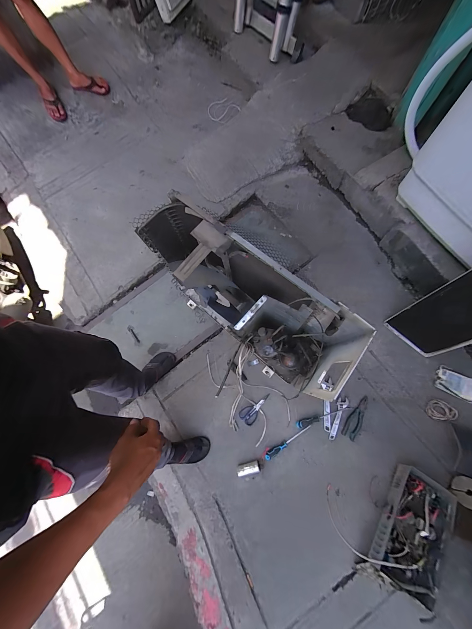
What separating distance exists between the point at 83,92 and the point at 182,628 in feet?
10.388

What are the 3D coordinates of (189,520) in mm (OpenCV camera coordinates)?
(-208, 922, 1042)

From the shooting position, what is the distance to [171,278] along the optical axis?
1.335 m

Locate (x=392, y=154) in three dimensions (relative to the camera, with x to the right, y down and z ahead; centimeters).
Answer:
(78.4, -80.2, 116.9)

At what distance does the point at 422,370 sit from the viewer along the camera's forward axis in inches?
43.39

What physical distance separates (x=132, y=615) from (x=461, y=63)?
2.659 metres

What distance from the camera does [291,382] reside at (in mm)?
1104

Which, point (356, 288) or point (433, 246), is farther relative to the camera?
point (356, 288)

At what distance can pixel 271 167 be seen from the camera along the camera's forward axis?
1.360 m

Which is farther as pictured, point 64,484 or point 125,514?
point 125,514

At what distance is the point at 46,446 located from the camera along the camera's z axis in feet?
1.411

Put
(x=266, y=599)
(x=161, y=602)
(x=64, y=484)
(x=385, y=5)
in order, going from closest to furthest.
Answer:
(x=64, y=484)
(x=266, y=599)
(x=161, y=602)
(x=385, y=5)

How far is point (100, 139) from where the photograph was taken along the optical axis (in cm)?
165.8

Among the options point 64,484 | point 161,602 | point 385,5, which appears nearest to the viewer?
point 64,484

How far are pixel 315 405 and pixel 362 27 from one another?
6.978 ft

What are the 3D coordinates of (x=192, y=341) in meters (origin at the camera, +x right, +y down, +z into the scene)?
(-0.233, 0.143, 1.256)

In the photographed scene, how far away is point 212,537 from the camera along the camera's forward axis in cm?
99.7

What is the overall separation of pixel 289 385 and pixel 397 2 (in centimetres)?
221.0

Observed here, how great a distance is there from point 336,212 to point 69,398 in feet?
4.677

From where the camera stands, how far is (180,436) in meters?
1.116

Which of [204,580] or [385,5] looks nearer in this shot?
[204,580]

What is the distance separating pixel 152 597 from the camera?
3.507 feet

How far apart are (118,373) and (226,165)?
4.246ft
